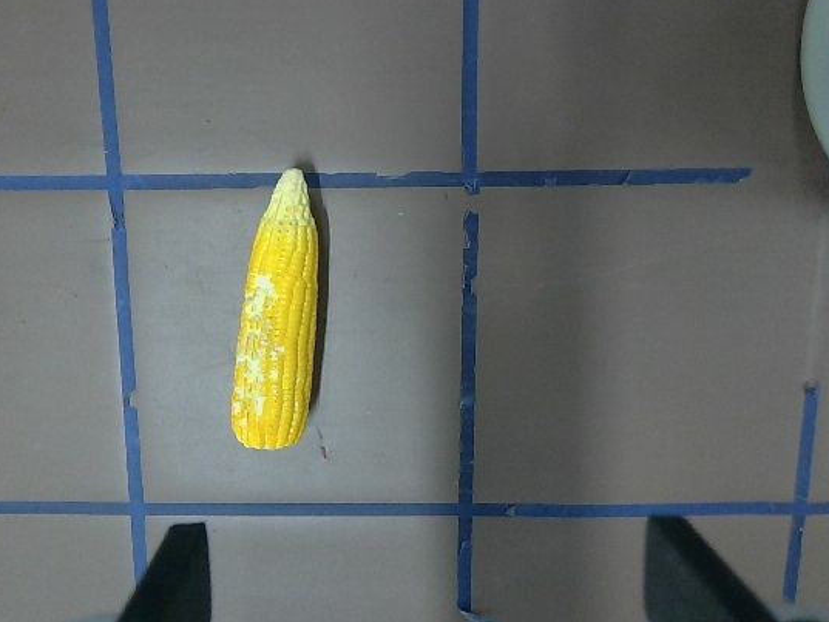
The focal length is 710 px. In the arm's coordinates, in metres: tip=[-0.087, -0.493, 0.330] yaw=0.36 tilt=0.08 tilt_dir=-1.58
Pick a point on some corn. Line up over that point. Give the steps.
Corn: pixel (277, 335)
Where the gripper would land: (397, 279)
Gap right in the image: about -0.078 m
Gap up in the image: about -0.031 m
Image right, in the arm's axes = (cos(yaw), sin(yaw)) = (cos(0.36), sin(0.36)) = (0.936, 0.352)
Image up, in the arm's axes = (-sin(yaw), cos(yaw)) = (-0.352, 0.936)
Move = gap right * image right + gap up * image up = -0.078 * (0.936, 0.352) + (-0.031) * (-0.352, 0.936) = (-0.062, -0.056) m
Goal = tip + move = (-0.087, -0.493) + (-0.062, -0.056) = (-0.149, -0.549) m
Distance to move = sqrt((-0.062)^2 + (-0.056)^2) = 0.084 m
Lined up already (within 0.02 m)? 0.084 >= 0.02, so no
